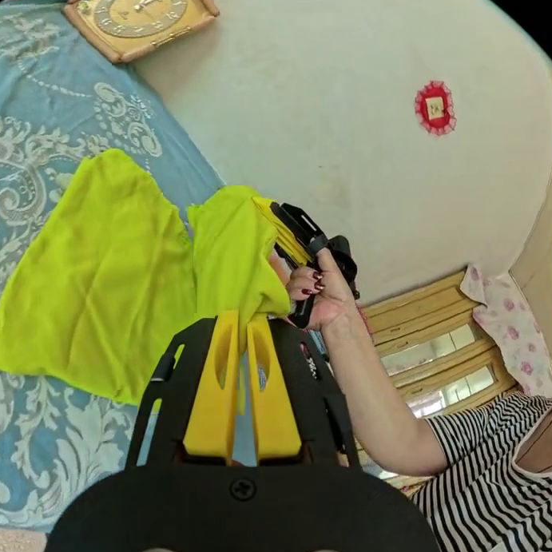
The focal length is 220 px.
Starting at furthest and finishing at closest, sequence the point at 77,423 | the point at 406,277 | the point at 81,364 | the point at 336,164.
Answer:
1. the point at 406,277
2. the point at 336,164
3. the point at 81,364
4. the point at 77,423

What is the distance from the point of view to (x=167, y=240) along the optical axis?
37.6cm

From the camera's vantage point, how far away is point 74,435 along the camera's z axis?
10.9 centimetres

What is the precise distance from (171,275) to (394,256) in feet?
5.733

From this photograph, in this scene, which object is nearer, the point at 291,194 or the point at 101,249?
the point at 101,249

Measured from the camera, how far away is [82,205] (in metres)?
0.225

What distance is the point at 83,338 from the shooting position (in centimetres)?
16.9

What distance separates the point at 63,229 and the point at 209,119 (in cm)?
85.4

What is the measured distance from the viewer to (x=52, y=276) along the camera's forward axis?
0.158m

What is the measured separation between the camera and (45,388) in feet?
0.353

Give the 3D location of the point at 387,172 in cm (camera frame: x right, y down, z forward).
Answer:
(63.4, -59.3, 115.3)

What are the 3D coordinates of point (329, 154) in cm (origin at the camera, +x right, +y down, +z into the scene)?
(27.3, -59.9, 103.8)

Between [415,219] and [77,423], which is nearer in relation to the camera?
[77,423]

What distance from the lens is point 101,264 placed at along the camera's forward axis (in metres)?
0.230

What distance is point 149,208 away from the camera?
0.352m

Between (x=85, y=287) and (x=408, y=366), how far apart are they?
2.243 meters

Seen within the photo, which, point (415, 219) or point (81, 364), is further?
point (415, 219)

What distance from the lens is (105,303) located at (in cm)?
21.6

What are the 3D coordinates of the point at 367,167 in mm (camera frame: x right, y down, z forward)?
(493, -588, 1115)

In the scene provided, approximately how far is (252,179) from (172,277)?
836 millimetres

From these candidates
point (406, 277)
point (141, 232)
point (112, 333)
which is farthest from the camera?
point (406, 277)

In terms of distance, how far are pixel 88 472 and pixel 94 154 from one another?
45.6 cm

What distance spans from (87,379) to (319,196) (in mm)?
1255
